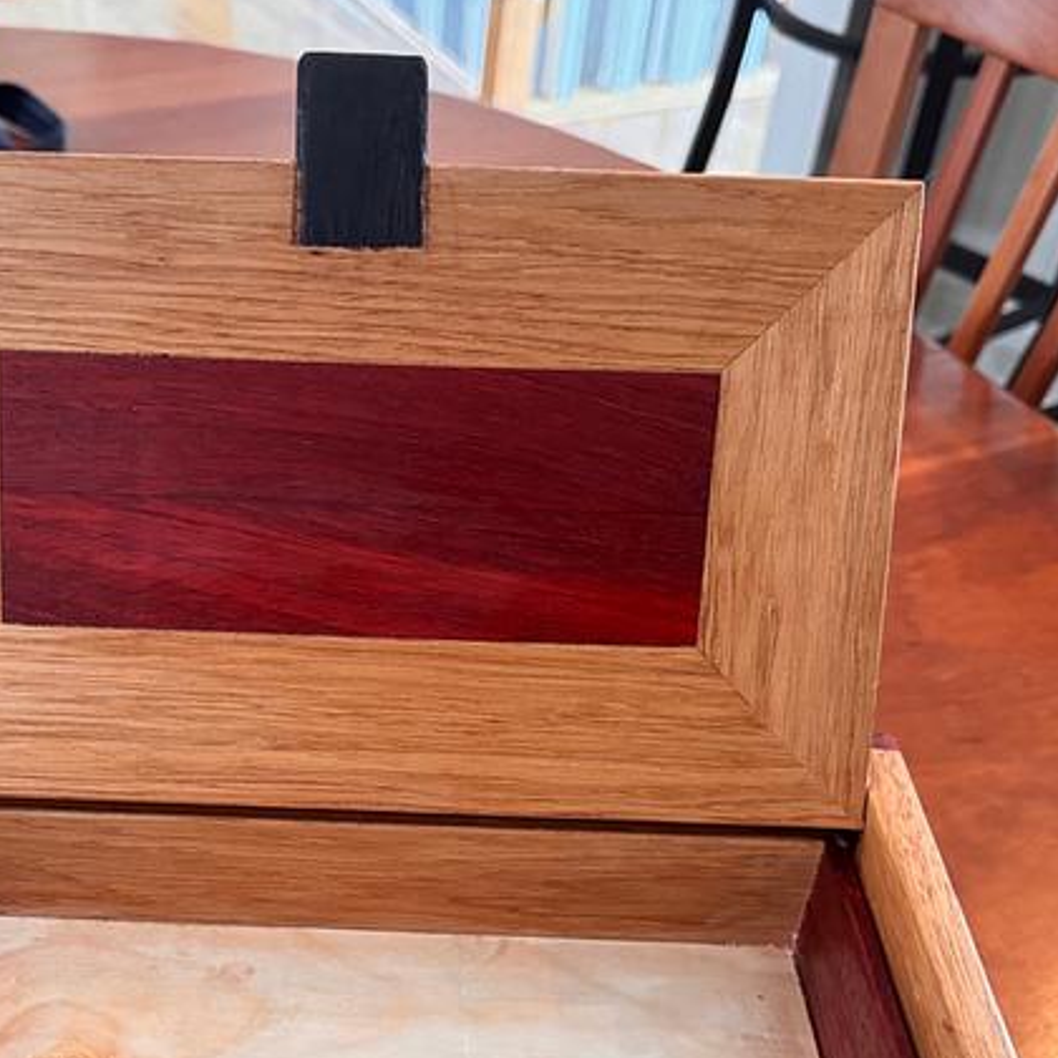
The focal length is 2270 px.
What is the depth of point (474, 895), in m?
0.678
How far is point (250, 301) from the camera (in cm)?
64.1
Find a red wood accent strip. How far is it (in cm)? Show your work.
Location: (353, 497)
Edge pixels: (1, 487), (706, 512)
Size in the image = √((706 - 1)² + (512 - 487)²) = 705 px
Real size ≈ 20.4 cm
Distance from the camera = focal length · real size / size in the image = 2270 · 20.4 / 705 = 65.7 cm
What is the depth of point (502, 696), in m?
0.658
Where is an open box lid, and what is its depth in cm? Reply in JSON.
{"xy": [356, 484], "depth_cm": 65.5}
